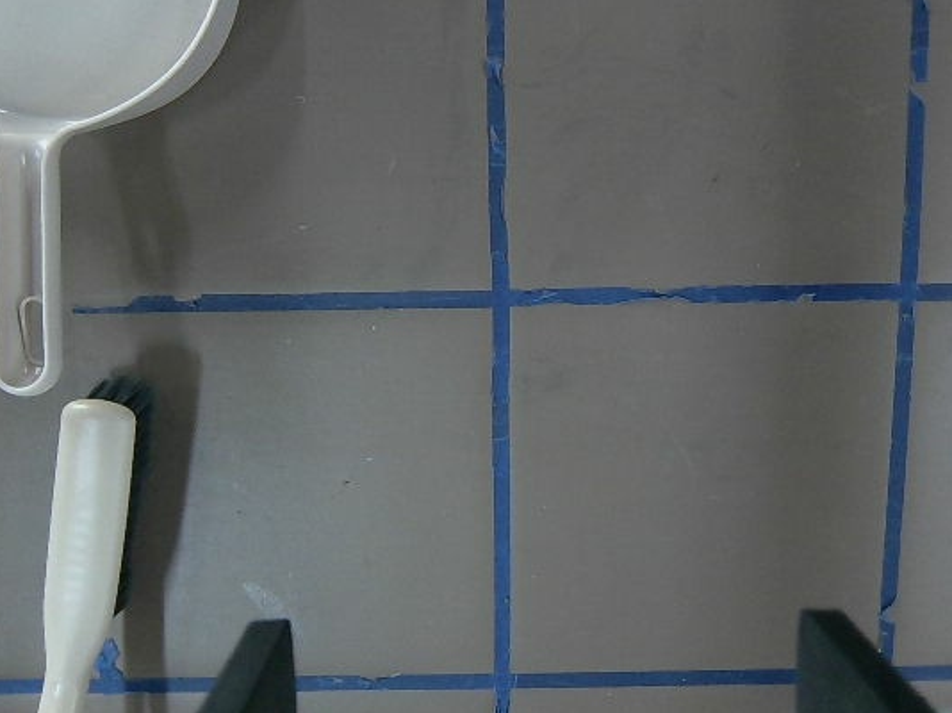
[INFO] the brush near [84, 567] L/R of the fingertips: left
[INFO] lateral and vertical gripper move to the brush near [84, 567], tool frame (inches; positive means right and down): [-8.9, 3.9]
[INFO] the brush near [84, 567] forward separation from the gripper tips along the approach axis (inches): 11.0
